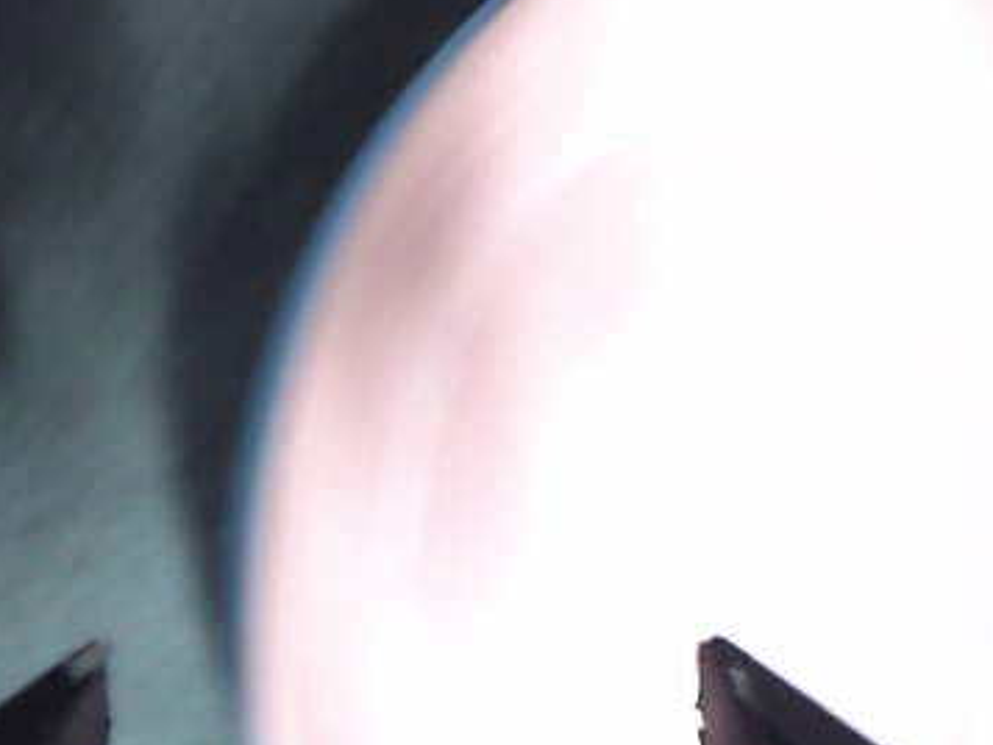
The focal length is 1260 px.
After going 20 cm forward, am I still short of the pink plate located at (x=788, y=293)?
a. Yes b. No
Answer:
b. No
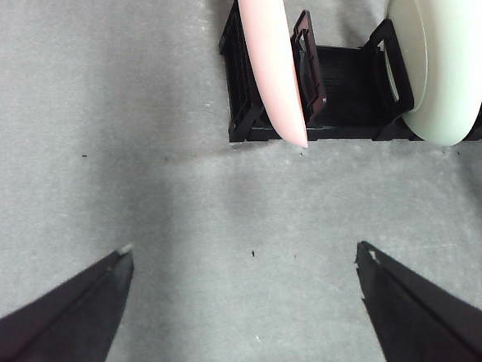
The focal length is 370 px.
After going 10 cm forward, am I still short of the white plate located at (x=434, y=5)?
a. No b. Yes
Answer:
b. Yes
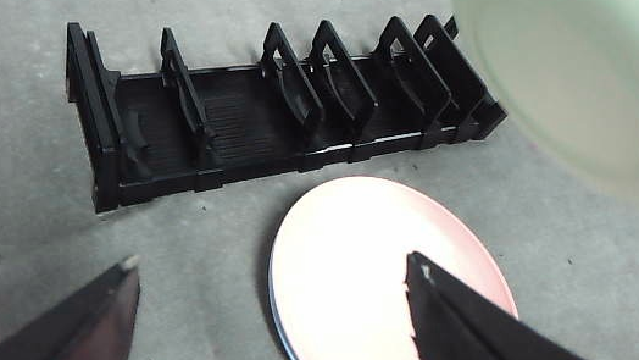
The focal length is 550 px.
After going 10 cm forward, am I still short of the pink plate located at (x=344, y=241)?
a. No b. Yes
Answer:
b. Yes
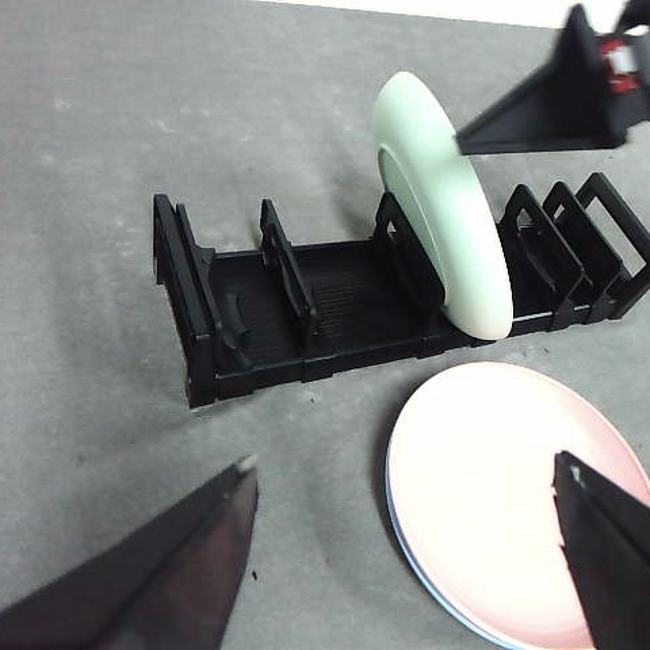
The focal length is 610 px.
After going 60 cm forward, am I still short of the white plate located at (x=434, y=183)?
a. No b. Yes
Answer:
a. No
